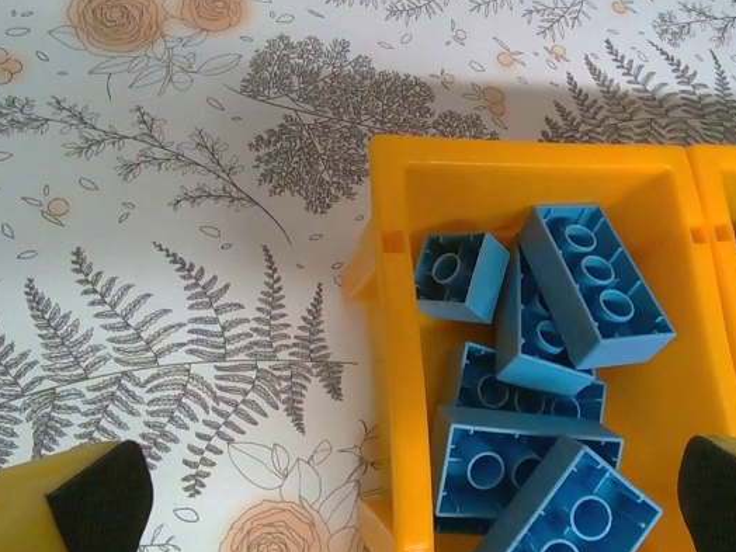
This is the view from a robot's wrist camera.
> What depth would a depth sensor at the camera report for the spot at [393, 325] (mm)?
Estimated at 154 mm.
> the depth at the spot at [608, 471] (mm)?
It's 161 mm away.
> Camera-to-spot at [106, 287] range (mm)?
Looks like 221 mm.
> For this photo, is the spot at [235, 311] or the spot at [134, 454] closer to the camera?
I'd say the spot at [134, 454].
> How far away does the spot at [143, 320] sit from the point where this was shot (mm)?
About 220 mm from the camera.
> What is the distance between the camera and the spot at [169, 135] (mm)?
The camera is 239 mm from the spot at [169, 135].
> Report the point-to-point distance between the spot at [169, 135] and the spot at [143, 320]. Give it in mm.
The distance is about 81 mm.
